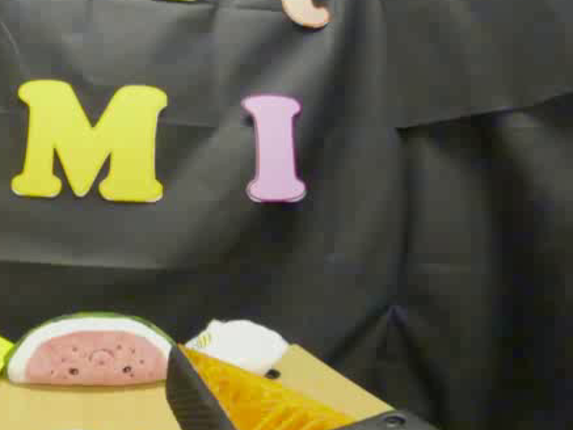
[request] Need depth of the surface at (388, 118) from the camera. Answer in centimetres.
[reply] 122.0 cm from the camera.
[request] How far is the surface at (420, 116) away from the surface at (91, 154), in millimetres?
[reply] 917 mm or so.
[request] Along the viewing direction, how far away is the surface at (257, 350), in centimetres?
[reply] It's about 71.3 cm away.
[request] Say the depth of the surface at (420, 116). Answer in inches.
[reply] 45.9 in.
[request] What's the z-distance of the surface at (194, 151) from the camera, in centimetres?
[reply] 98.9 cm from the camera.
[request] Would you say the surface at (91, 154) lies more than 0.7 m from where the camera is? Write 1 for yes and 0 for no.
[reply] 1
